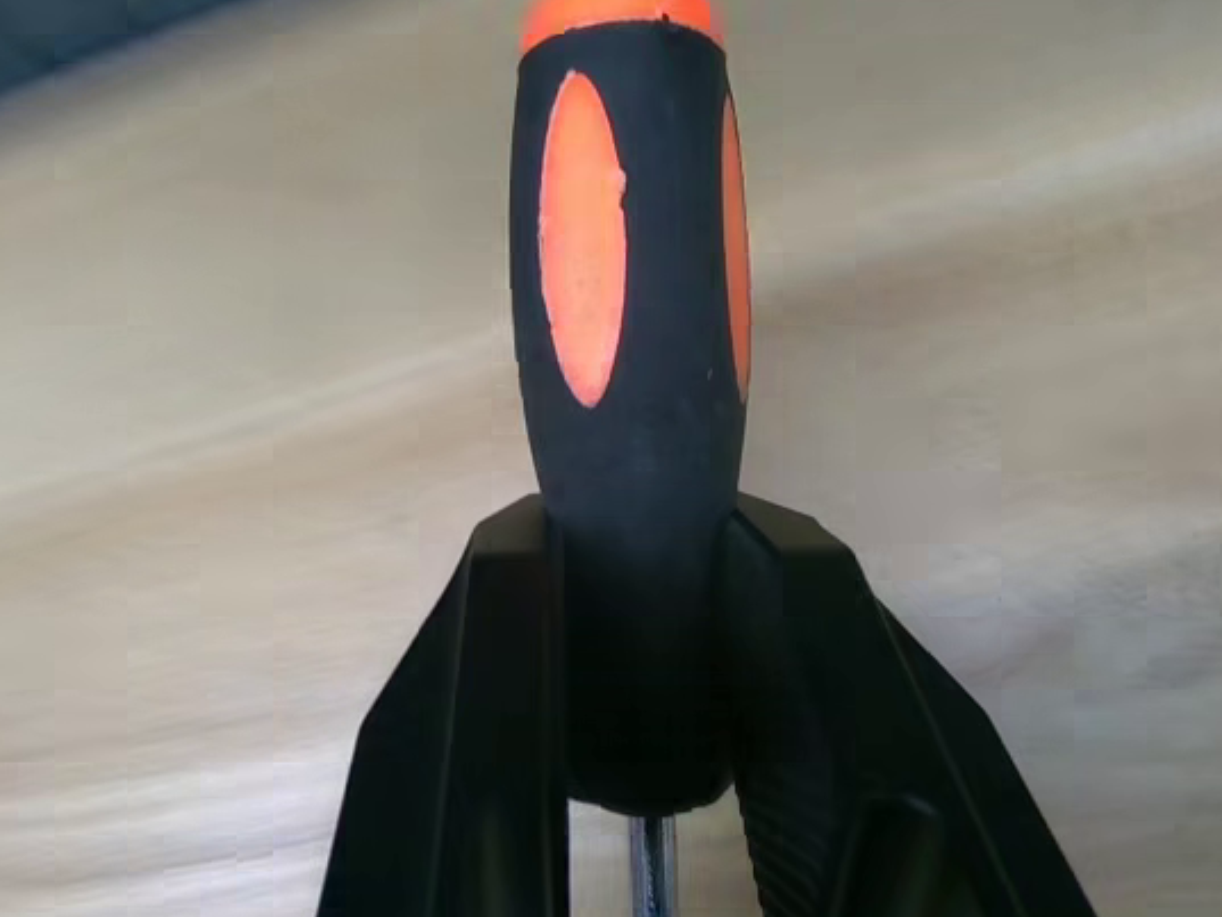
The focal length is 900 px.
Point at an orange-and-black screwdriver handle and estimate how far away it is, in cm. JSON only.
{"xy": [626, 219], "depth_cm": 8.3}
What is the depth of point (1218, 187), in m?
0.14
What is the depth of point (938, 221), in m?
0.15
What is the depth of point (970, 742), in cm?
6.4
